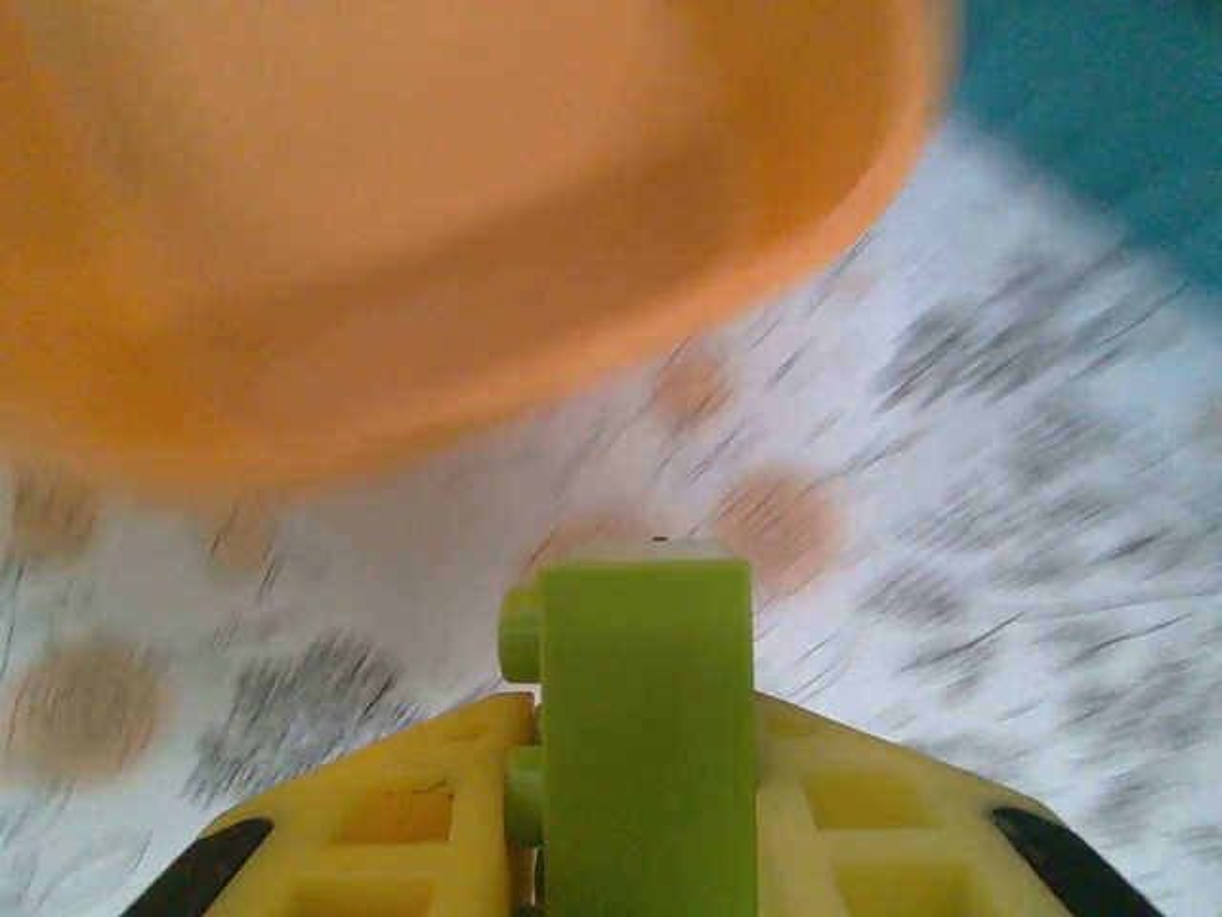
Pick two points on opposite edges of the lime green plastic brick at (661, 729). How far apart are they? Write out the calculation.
Physical span ≈ 1.9 cm
Edges: (538, 735), (756, 725)
Apparent span = √((756 − 538)² + (735 − 725)²) = 218 px
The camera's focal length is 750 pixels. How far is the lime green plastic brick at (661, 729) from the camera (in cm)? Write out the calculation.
Distance = focal length × physical span ÷ apparent span = 750 × 1.9 ÷ 218 = 6.5 cm
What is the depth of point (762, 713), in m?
0.083
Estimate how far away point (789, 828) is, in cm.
6.1
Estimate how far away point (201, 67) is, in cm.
16.8
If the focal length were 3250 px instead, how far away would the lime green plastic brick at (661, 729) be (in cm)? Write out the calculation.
Distance = focal length × physical span ÷ apparent span = 3250 × 1.9 ÷ 218 = 28.3 cm
